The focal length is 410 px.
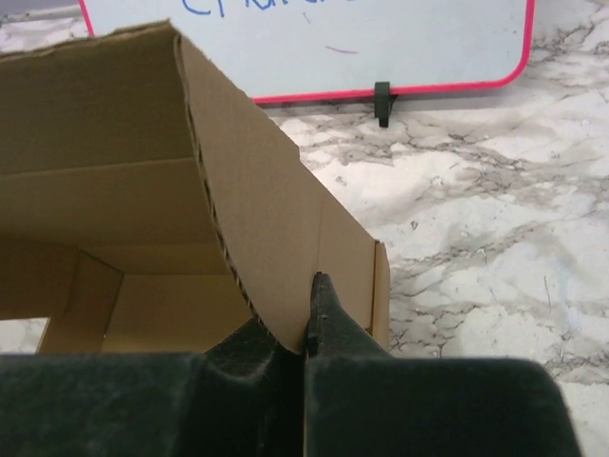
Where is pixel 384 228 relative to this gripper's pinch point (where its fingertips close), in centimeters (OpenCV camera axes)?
(6.7, -1.9, 20.1)

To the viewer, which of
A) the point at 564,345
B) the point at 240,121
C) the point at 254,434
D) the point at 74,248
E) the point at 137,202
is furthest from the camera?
the point at 74,248

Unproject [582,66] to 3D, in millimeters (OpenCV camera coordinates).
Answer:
(249, -145, 355)

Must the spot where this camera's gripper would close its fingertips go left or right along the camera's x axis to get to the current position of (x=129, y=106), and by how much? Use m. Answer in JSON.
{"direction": "left", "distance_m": 0.041}

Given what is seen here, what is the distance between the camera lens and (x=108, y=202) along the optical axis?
0.185 m

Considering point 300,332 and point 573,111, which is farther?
point 573,111

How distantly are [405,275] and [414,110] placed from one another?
16.1 cm

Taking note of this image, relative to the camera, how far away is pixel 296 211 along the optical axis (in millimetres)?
117

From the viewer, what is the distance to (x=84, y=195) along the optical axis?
0.572ft

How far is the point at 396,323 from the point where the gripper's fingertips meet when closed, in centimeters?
19.0

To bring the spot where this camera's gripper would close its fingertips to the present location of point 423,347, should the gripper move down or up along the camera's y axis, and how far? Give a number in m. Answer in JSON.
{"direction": "down", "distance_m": 0.069}

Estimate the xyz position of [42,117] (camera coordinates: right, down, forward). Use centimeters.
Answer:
(-6.3, -2.7, 10.2)

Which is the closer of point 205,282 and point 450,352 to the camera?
point 450,352

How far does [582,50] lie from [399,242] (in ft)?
0.808

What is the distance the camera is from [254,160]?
9.1 cm

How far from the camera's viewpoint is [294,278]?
4.36 inches

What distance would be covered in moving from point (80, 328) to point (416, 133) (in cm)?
33.6

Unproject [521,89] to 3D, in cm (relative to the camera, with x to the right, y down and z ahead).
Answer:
(19.7, -12.6, 36.3)

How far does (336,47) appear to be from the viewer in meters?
0.366

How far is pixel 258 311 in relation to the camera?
0.087 m

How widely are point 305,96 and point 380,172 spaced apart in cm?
10.3

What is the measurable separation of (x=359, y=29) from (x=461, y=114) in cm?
11.8

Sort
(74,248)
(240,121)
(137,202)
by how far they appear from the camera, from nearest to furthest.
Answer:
(240,121), (137,202), (74,248)

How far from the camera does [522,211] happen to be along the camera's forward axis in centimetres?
32.2

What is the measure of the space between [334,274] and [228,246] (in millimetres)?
91

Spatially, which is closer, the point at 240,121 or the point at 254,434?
the point at 254,434

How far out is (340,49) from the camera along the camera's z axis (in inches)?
14.36
